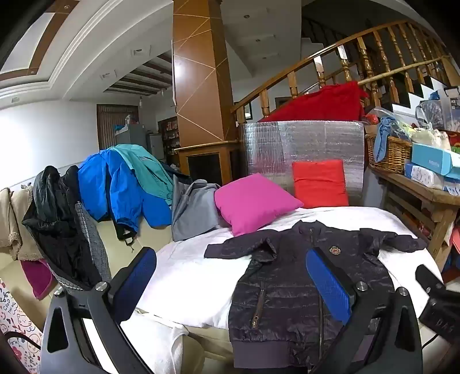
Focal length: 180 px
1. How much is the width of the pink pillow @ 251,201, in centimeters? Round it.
It measures about 37 cm.
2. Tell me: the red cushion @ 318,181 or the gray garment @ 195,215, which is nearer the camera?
The gray garment is closer.
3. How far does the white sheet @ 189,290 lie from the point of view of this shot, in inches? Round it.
21 in.
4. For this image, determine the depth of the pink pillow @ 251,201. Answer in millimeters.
Roughly 904 mm from the viewpoint.
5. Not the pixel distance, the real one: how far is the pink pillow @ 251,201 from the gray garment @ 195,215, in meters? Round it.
The distance is about 0.31 m.
